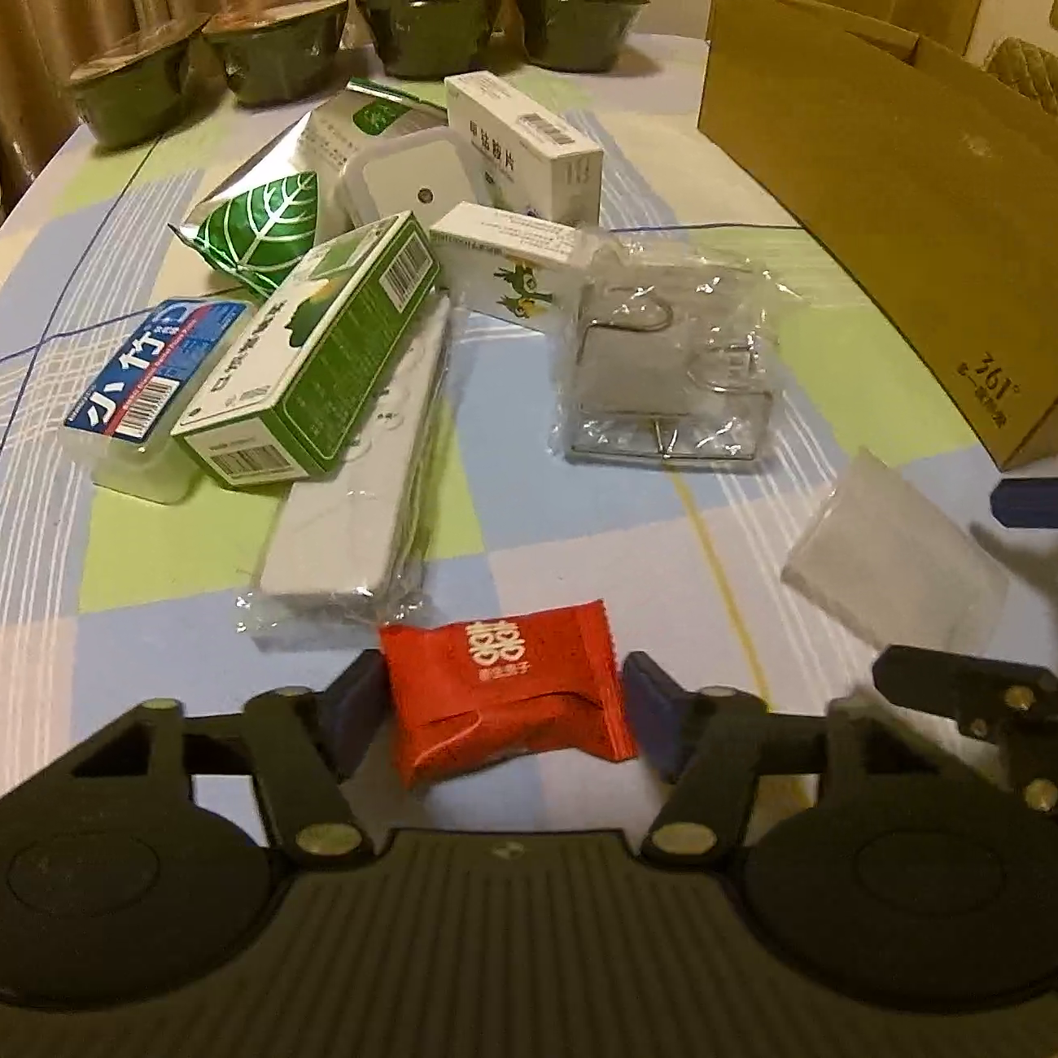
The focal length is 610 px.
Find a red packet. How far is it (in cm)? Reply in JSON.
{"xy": [480, 692], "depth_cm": 13.2}
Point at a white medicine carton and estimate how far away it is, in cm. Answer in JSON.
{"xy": [544, 167], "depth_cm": 18.9}
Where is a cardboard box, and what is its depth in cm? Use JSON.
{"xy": [896, 163], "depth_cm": 21.3}
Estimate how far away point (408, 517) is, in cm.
16.3
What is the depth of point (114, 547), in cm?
17.2
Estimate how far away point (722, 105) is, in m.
0.32
